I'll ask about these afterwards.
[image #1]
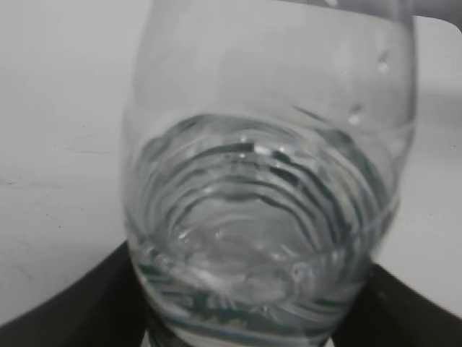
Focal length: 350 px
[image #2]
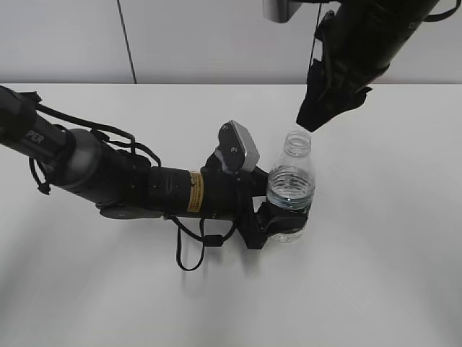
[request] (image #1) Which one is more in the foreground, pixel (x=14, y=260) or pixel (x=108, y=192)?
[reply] pixel (x=14, y=260)
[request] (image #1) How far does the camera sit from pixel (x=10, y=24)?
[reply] 0.404 m
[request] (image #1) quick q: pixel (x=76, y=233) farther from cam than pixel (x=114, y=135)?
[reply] no
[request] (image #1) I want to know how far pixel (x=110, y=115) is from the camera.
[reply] 0.281 m
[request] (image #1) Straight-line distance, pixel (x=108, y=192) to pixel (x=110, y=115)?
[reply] 0.086 m
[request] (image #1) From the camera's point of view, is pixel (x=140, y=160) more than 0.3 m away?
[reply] no
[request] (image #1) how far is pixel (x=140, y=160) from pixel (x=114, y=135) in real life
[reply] 0.039 m
